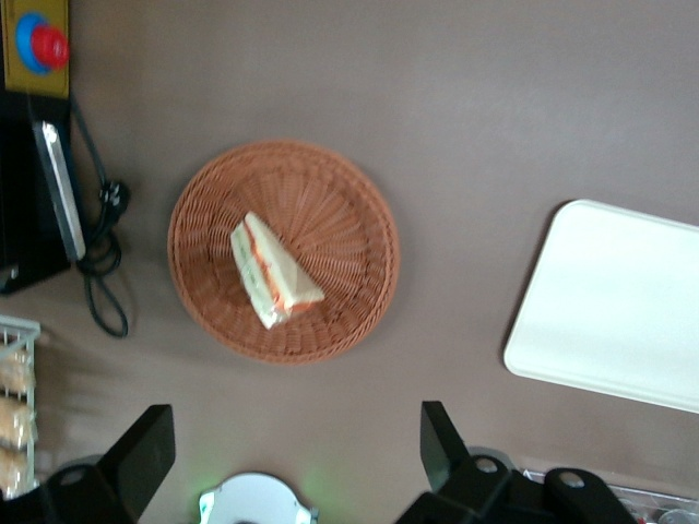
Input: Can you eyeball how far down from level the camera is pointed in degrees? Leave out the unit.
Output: 74
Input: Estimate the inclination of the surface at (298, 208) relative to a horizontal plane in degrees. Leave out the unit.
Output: 2
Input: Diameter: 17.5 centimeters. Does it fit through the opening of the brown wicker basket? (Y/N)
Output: Y.
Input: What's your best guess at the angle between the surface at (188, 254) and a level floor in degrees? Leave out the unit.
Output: 61
